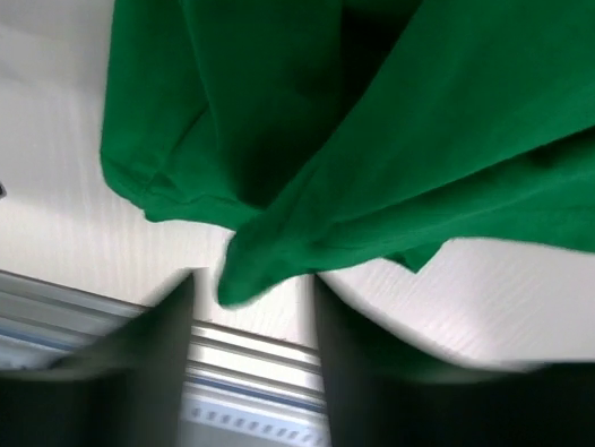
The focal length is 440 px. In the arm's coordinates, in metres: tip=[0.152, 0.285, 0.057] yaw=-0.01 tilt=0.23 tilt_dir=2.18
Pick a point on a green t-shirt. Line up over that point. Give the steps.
Green t-shirt: pixel (396, 126)
Going straight down, the gripper lands at: (269, 192)
Error right in the image ~ 0.037 m
Error up in the image ~ 0.057 m
Image right, in the arm's axes = (cos(yaw), sin(yaw)) = (cos(-0.01), sin(-0.01)) = (1.000, -0.010)
Image up, in the arm's axes = (-sin(yaw), cos(yaw)) = (0.010, 1.000)
Move = error right * image right + error up * image up = 0.037 * (1.000, -0.010) + 0.057 * (0.010, 1.000) = (0.038, 0.057) m
New position = tip + move = (0.152, 0.285) + (0.038, 0.057) = (0.190, 0.342) m
Distance to move = sqrt(0.038**2 + 0.057**2) = 0.069 m
Lined up already (within 0.02 m)? 0.069 >= 0.02, so no
